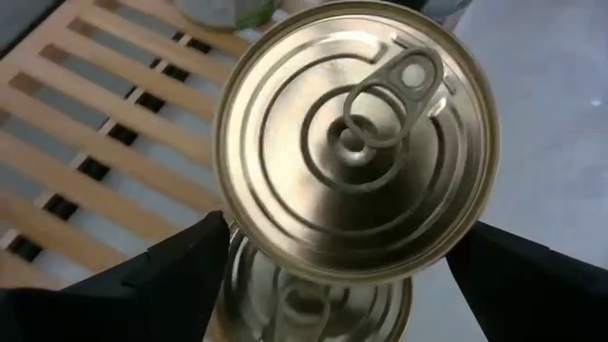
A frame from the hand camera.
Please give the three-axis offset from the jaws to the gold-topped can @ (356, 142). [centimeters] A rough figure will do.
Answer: right 1, then up 3, then back 0
